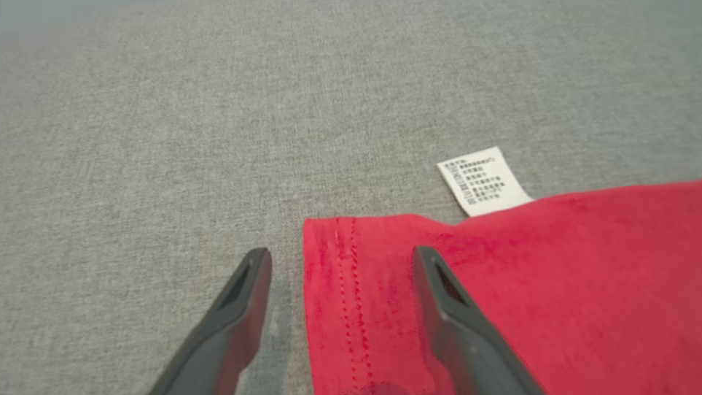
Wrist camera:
- Does the garment near (x=614, y=302) lie beyond 0.3 meters of the camera?
- No
- the white care label near (x=485, y=180) further than 0.1 meters from cam
- Yes
- I want to know how far the point at (x=44, y=193) is from the camera. [m]
- 0.153 meters
- What's farther from the viewpoint: the point at (x=238, y=69) or the point at (x=292, y=361)?
- The point at (x=238, y=69)
- Give me the range from the camera to the point at (x=337, y=310). [m]
- 0.117 meters
- Can you measure the garment near (x=614, y=302) to the white care label near (x=485, y=180) in m?
- 0.061 meters
- From this vantage point, how far off is the point at (x=317, y=297) in m?
- 0.119 meters
